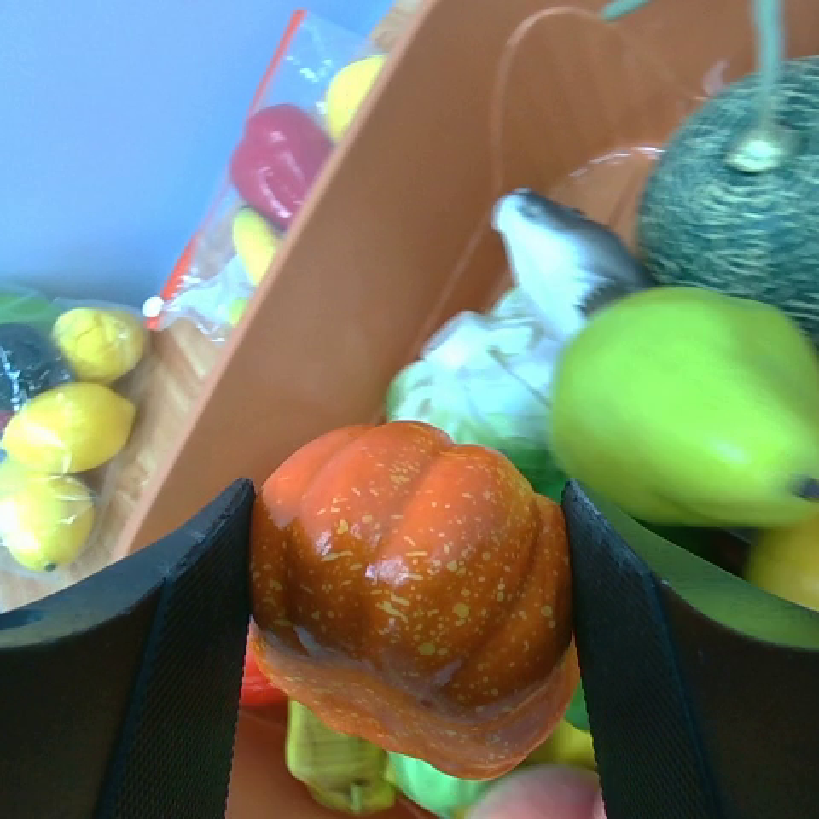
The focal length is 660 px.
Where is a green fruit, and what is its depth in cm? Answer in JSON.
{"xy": [693, 393], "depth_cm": 16.0}
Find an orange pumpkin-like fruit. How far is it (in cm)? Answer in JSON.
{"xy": [413, 562], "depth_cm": 10.4}
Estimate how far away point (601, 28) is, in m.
0.29
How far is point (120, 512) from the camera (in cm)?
50.7
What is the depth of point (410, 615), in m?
0.10
